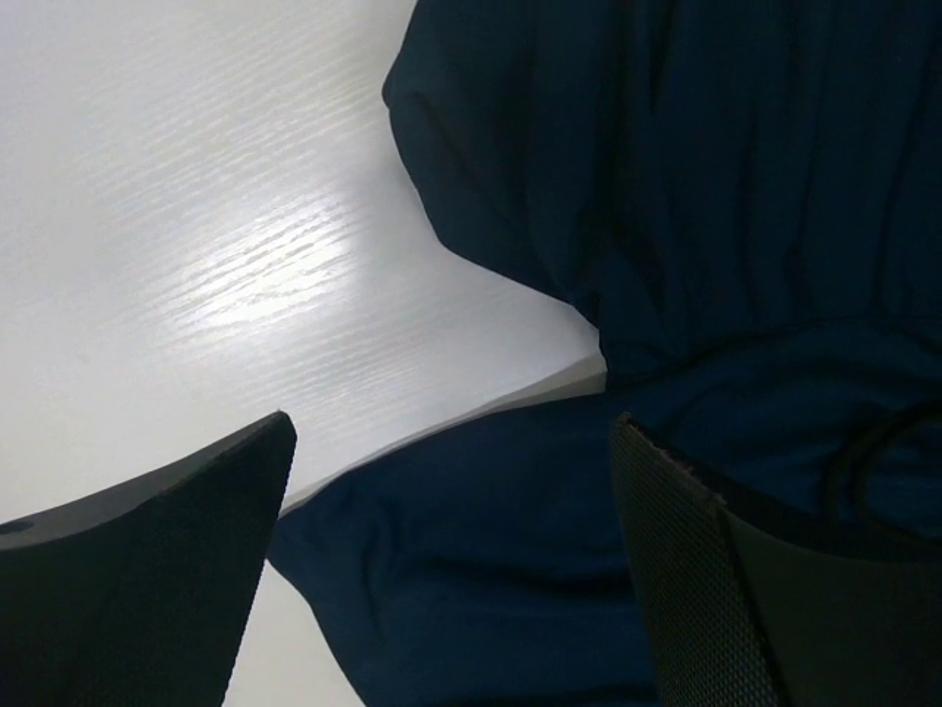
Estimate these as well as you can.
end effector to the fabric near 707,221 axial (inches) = 4.3
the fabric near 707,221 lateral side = right
